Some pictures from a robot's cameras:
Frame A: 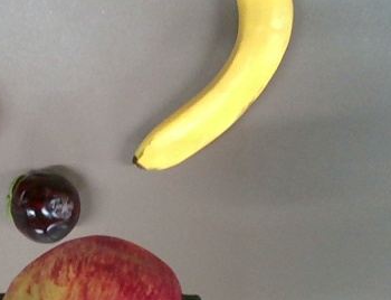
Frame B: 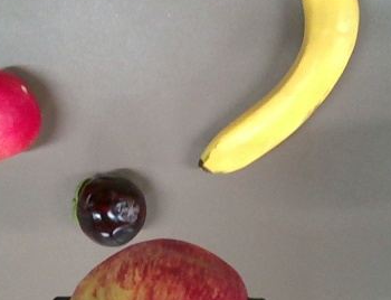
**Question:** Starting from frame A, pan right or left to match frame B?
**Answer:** left

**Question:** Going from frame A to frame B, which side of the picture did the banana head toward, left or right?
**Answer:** right

